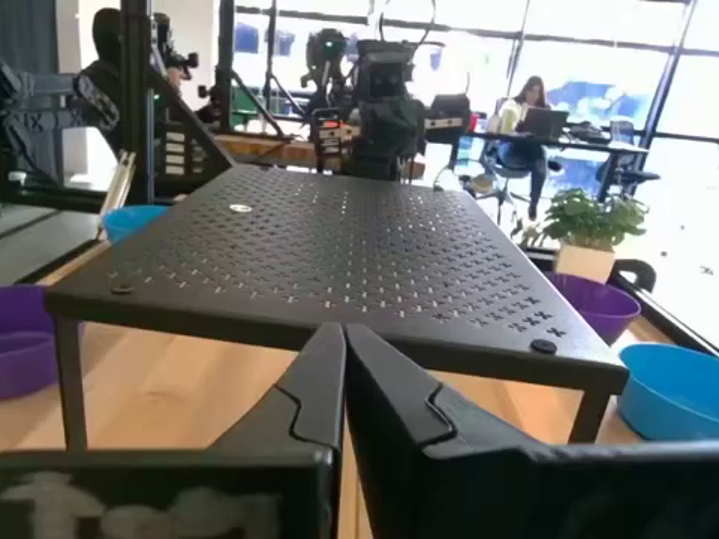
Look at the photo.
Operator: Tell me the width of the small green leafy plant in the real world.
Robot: Around 5.8 cm across.
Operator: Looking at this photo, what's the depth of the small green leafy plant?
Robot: It's 61.8 cm away.
